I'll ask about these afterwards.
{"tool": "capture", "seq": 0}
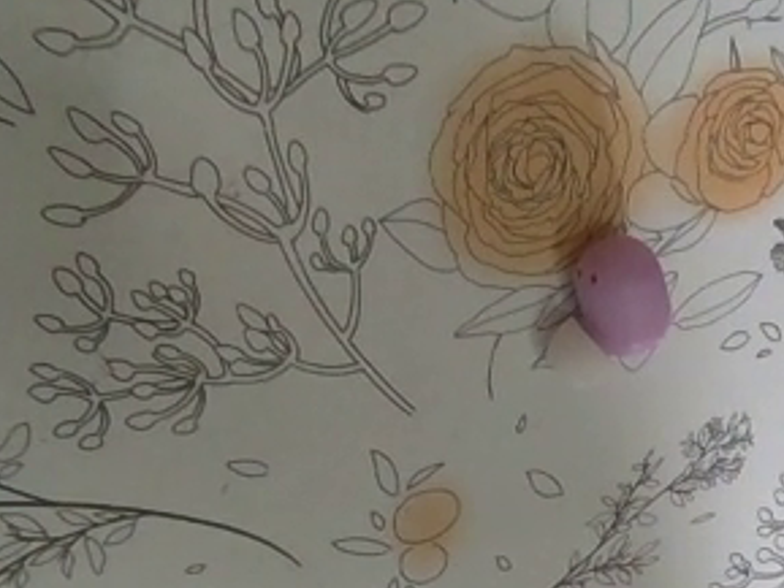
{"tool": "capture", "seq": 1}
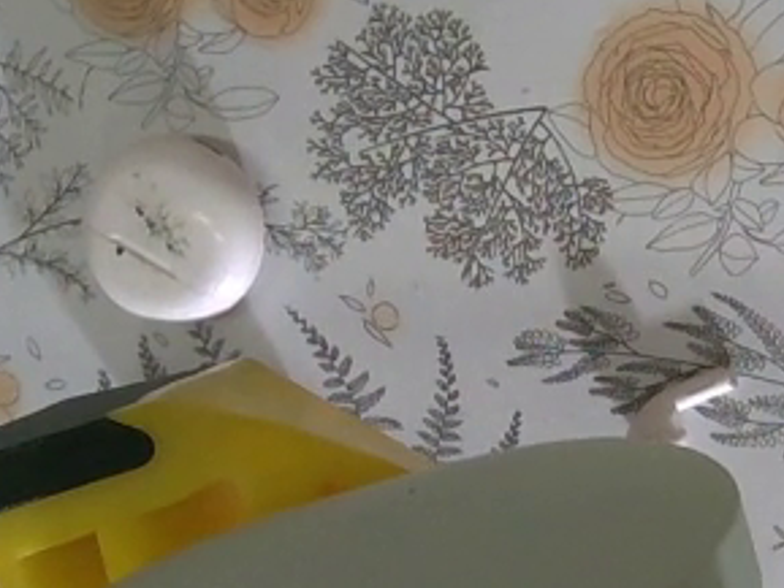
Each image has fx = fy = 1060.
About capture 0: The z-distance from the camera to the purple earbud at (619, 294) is 177 mm.
